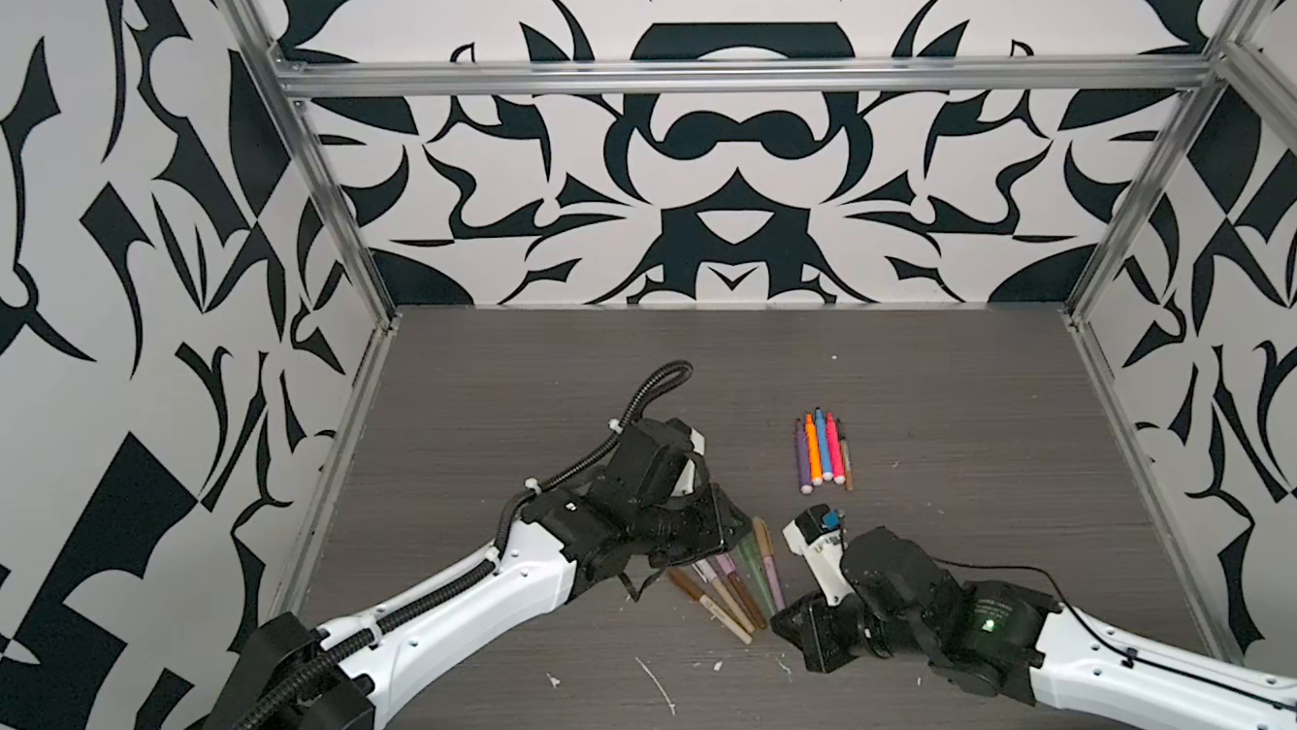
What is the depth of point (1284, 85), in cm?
84.1
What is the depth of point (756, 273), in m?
1.23
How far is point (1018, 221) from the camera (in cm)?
115.1
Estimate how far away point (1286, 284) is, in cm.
84.2
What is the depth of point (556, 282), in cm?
123.4
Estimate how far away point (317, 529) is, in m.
1.03
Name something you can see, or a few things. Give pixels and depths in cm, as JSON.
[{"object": "green pen", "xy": [853, 434], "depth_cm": 107.2}, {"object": "pink highlighter pen", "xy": [837, 475], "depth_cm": 101.8}, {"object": "blue highlighter pen", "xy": [826, 470], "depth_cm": 101.9}, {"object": "orange highlighter pen", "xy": [814, 460], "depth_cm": 102.9}]
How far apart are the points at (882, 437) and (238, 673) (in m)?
0.84
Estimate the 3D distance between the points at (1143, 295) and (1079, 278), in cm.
12.9
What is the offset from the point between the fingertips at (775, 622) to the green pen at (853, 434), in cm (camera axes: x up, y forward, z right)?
17.8, 29.7, 14.3
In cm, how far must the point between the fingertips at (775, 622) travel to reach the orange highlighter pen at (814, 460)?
30.3
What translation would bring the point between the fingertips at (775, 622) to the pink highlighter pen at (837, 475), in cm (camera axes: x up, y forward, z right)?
12.5, 24.4, 11.0
